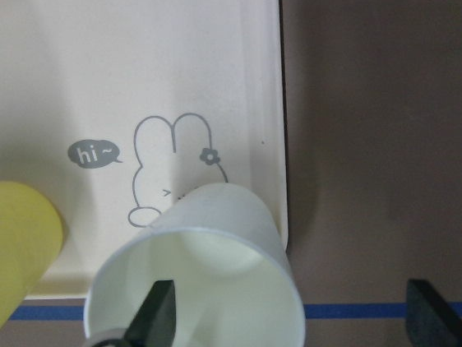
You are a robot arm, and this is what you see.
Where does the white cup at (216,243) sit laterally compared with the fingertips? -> 4.0 cm left
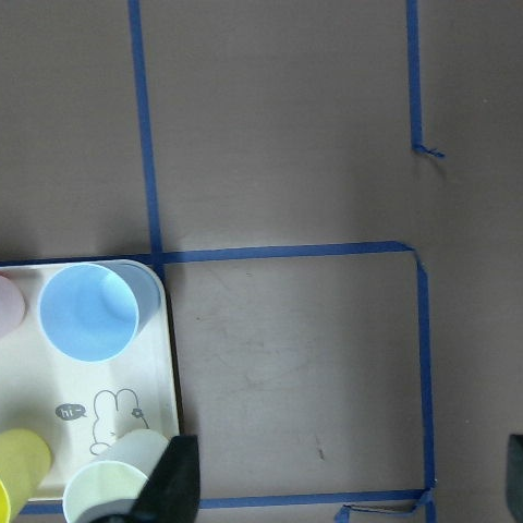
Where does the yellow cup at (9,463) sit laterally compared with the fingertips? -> 26.9 cm left
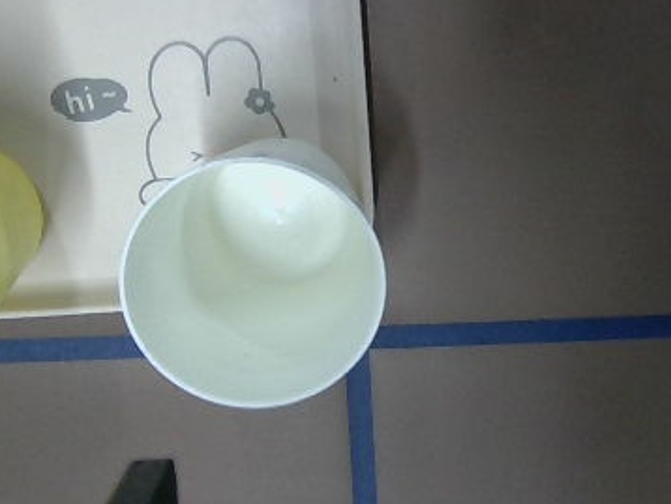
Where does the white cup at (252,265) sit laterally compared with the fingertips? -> 6.5 cm left
